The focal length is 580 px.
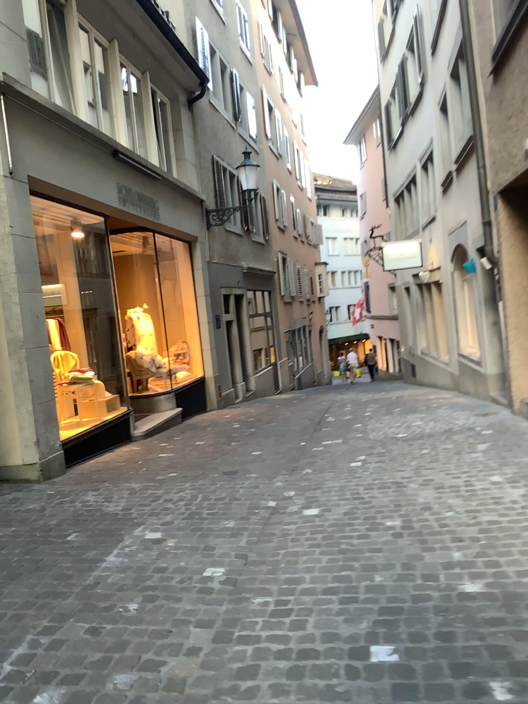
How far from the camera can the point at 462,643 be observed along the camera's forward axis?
86.9 inches

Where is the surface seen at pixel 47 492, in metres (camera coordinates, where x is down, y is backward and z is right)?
(1.23, -4.87, -1.80)

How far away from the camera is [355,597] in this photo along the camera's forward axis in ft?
8.79

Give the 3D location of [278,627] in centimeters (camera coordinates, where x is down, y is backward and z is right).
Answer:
(121, -249, 6)

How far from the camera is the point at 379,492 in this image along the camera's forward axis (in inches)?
167

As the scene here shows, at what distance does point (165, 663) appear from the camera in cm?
231

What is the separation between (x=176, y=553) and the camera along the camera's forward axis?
11.2ft

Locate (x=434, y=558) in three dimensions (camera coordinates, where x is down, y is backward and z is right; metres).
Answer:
(1.10, -3.00, 0.88)

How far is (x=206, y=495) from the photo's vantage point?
15.1ft

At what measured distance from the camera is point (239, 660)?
90.0 inches

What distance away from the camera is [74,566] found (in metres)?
3.31

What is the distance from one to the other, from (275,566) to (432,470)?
6.44 feet

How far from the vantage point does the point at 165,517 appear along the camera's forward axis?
13.4ft

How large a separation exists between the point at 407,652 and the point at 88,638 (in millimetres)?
1347
